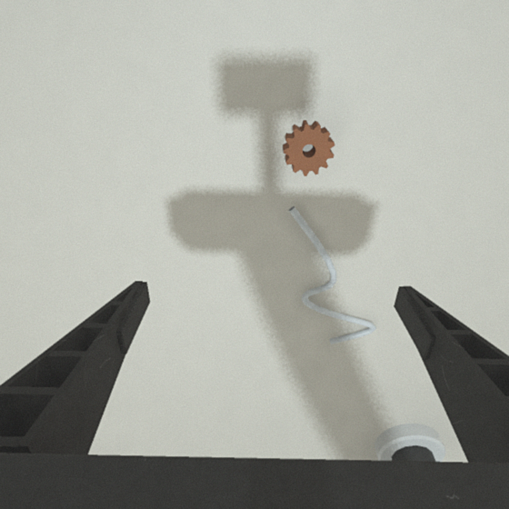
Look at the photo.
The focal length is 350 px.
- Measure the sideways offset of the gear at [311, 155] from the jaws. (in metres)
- For the gear at [311, 155]: 0.036 m to the right.
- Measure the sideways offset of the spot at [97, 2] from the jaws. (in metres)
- For the spot at [97, 2]: 0.124 m to the left.
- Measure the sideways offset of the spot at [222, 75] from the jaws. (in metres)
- For the spot at [222, 75]: 0.035 m to the left.
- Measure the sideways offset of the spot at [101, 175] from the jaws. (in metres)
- For the spot at [101, 175]: 0.150 m to the left.
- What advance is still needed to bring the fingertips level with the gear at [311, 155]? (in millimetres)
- I'd say 160 mm.
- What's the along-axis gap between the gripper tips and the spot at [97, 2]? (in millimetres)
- Roughly 182 mm ahead of the tips.
